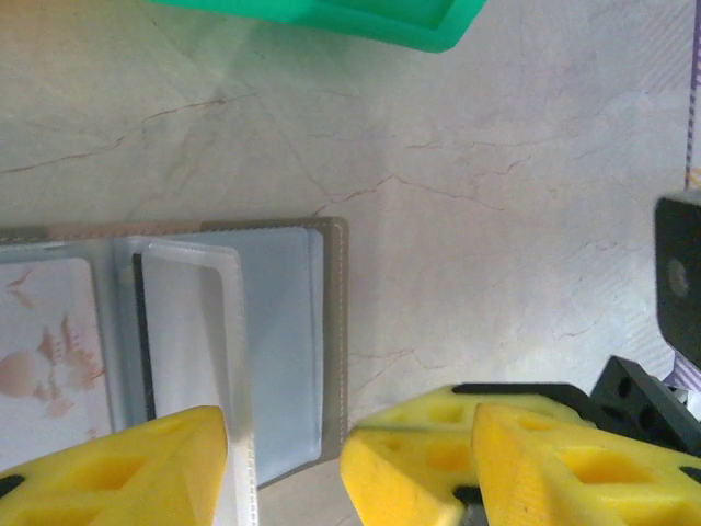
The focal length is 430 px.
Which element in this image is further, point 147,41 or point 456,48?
point 456,48

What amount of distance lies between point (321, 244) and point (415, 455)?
0.276 ft

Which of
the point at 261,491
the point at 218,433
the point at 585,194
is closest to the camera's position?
the point at 218,433

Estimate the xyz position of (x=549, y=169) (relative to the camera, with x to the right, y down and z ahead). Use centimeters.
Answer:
(13.2, -6.1, 27.6)

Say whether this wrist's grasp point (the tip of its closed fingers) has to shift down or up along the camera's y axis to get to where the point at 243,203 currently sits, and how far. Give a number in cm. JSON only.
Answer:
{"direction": "up", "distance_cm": 5.7}

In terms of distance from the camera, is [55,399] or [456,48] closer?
[55,399]

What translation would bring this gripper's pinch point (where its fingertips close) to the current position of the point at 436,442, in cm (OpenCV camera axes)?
(2.3, 1.1, 1.8)

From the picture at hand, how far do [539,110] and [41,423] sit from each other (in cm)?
28.5

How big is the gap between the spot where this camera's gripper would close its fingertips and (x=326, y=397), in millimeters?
96

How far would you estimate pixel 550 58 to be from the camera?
0.264 m

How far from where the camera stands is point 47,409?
11.8 cm

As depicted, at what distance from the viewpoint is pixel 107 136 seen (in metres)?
0.127

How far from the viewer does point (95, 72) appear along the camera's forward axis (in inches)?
4.84

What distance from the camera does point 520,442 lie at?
0.071 meters

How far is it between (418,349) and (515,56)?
17.3 cm

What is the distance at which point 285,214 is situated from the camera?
0.541 feet

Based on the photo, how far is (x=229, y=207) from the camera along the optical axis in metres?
0.151

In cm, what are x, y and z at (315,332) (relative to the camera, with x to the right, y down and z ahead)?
(-1.1, 2.6, 16.3)

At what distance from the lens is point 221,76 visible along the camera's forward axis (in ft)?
0.475

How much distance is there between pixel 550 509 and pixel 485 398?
0.225 ft

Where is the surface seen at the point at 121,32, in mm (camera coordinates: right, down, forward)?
(-66, -69, 126)

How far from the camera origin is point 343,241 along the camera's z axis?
183mm

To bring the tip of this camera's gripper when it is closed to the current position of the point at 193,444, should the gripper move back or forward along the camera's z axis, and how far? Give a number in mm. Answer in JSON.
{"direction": "back", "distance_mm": 17}

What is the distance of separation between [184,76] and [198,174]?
3.1cm

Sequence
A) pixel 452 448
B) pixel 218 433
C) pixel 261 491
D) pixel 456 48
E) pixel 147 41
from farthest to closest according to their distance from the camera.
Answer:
1. pixel 456 48
2. pixel 261 491
3. pixel 147 41
4. pixel 452 448
5. pixel 218 433

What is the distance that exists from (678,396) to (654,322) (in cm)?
16.6

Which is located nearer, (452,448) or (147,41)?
(452,448)
